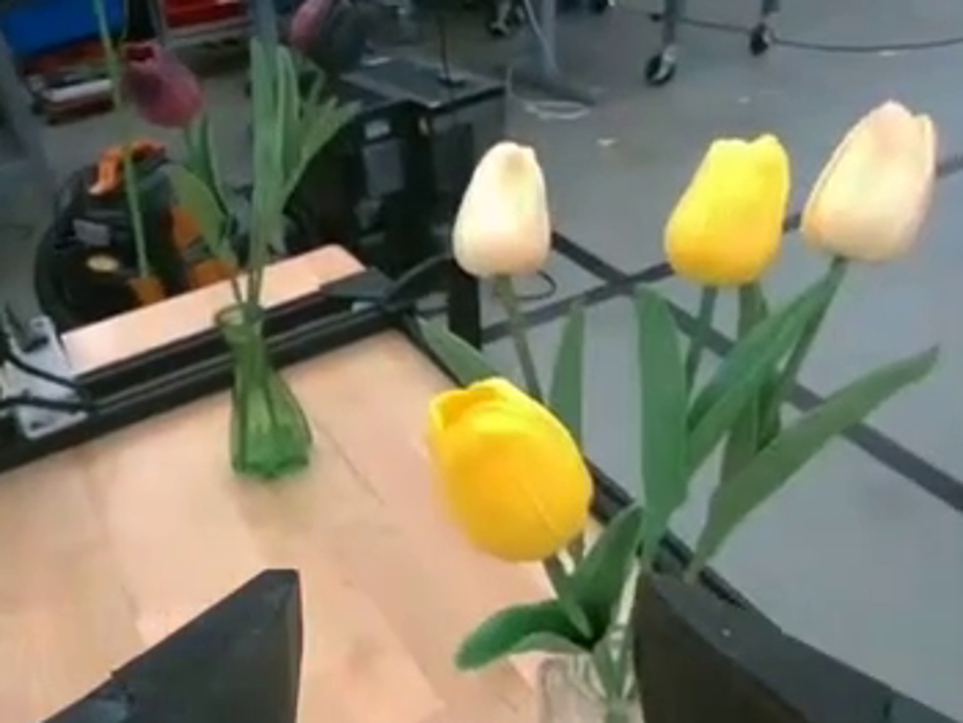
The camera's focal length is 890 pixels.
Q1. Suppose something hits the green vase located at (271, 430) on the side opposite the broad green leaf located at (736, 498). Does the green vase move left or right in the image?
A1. right

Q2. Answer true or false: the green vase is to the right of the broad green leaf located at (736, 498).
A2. false

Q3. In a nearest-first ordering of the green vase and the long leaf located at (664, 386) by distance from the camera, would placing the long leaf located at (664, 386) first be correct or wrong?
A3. correct

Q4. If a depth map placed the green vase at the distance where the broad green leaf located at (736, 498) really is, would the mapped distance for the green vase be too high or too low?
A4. too low

